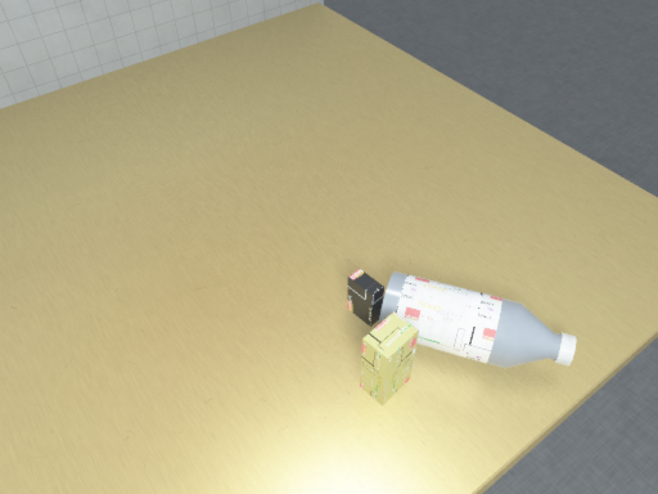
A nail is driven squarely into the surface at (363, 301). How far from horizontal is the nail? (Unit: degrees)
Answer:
0
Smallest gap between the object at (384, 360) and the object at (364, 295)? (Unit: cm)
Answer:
4.5
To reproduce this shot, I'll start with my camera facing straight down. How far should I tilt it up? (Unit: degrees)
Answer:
44
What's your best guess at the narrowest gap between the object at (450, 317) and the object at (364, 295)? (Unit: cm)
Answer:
0.5
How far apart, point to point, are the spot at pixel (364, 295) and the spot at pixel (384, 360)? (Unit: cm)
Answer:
10.5
